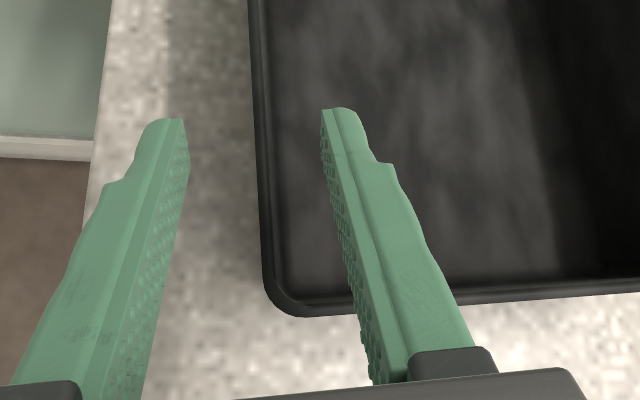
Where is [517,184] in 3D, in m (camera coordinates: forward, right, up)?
(0.253, 0.094, 0.007)

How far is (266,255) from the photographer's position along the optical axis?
0.154 m

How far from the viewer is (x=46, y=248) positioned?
1.045 m

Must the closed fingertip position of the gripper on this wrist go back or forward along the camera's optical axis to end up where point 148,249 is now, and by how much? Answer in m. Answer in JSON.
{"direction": "back", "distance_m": 0.059}

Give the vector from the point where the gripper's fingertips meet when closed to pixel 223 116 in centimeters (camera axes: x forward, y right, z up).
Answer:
(7.9, -2.4, 1.9)

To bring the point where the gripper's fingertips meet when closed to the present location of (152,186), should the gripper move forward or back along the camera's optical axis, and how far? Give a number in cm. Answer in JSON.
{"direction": "back", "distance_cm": 4.1}

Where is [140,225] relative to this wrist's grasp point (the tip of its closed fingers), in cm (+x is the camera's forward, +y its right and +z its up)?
(-5.4, -1.7, -2.5)

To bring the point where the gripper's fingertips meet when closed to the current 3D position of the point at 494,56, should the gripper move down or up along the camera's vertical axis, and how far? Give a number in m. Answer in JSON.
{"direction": "up", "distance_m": 0.054}

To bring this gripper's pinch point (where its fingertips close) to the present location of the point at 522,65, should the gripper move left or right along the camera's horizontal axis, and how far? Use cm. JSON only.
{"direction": "right", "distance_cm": 12.4}

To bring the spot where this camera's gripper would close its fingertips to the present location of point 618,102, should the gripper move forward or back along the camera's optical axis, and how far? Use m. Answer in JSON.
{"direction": "forward", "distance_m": 0.068}

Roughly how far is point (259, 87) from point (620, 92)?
16.5 cm

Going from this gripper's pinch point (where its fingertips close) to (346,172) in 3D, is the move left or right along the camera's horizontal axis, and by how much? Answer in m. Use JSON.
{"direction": "right", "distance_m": 0.027}

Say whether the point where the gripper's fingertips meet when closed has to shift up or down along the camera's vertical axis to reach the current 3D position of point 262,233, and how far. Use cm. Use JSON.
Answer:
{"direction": "down", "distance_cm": 2.9}

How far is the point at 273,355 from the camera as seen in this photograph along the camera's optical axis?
21.8 cm

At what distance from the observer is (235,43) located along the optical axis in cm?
25.6

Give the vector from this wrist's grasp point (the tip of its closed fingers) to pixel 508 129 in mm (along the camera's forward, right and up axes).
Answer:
(95, 113, 15)

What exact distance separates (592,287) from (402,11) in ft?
0.551

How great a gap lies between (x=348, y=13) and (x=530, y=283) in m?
0.155

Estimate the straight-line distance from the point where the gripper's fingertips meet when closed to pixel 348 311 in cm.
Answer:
6.0

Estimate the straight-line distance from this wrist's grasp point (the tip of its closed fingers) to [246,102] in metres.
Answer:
0.088
